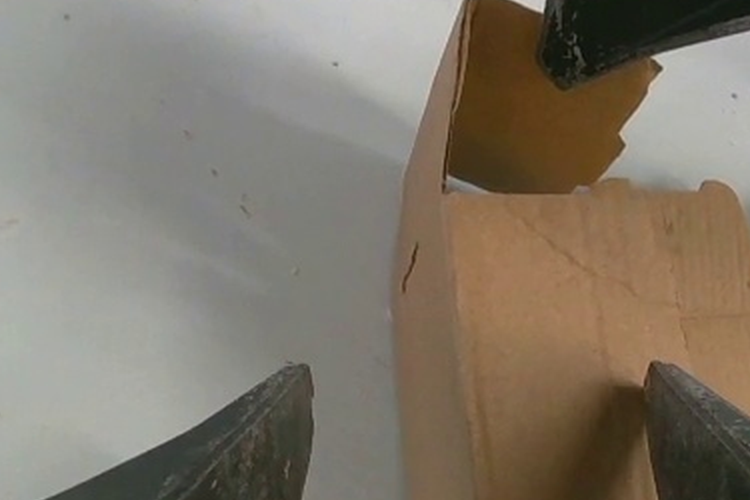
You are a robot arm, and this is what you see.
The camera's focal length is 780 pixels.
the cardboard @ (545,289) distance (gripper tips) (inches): 0.8
